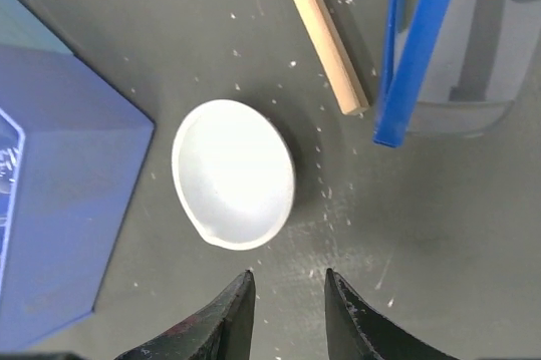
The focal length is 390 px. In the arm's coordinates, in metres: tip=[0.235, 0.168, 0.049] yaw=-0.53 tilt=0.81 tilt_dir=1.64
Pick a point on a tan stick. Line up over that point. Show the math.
Tan stick: pixel (310, 4)
Spot straight below the gripper: (334, 256)
Offset right in the picture ≈ -0.005 m
Offset up in the picture ≈ 0.102 m
Picture right, in the arm's axes = (cos(yaw), sin(yaw)) = (cos(-0.53), sin(-0.53)) = (0.863, -0.506)
Picture up, in the arm's axes = (-sin(yaw), cos(yaw)) = (0.506, 0.863)
Move = offset right · picture right + offset up · picture up = -0.005 · (0.863, -0.506) + 0.102 · (0.506, 0.863) = (0.047, 0.091) m
Goal = tip + move = (0.235, 0.168) + (0.047, 0.091) = (0.282, 0.259) m
Distance to move = √(0.047² + 0.091²) = 0.102 m
Lined up to begin with (within 0.02 m)? 0.102 ≥ 0.02, so no
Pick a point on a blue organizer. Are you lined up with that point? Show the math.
Blue organizer: pixel (64, 140)
Spot straight below the gripper: (334, 256)
Offset right in the picture ≈ -0.103 m
Offset up in the picture ≈ 0.051 m
Picture right, in the arm's axes = (cos(yaw), sin(yaw)) = (cos(-0.53), sin(-0.53)) = (0.863, -0.506)
Picture up, in the arm's axes = (-sin(yaw), cos(yaw)) = (0.506, 0.863)
Move = offset right · picture right + offset up · picture up = -0.103 · (0.863, -0.506) + 0.051 · (0.506, 0.863) = (-0.063, 0.096) m
Goal = tip + move = (0.235, 0.168) + (-0.063, 0.096) = (0.172, 0.264) m
Distance to move = √((-0.063)² + 0.096²) = 0.115 m
Lined up (within 0.02 m)? 0.115 ≥ 0.02, so no
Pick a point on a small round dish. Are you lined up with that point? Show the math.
Small round dish: pixel (234, 174)
Spot straight below the gripper: (334, 256)
Offset right in the picture ≈ -0.043 m
Offset up in the picture ≈ 0.036 m
Picture right, in the arm's axes = (cos(yaw), sin(yaw)) = (cos(-0.53), sin(-0.53)) = (0.863, -0.506)
Picture up, in the arm's axes = (-sin(yaw), cos(yaw)) = (0.506, 0.863)
Move = offset right · picture right + offset up · picture up = -0.043 · (0.863, -0.506) + 0.036 · (0.506, 0.863) = (-0.019, 0.053) m
Goal = tip + move = (0.235, 0.168) + (-0.019, 0.053) = (0.216, 0.221) m
Distance to move = √((-0.019)² + 0.053²) = 0.056 m
Lined up (within 0.02 m)? 0.056 ≥ 0.02, so no
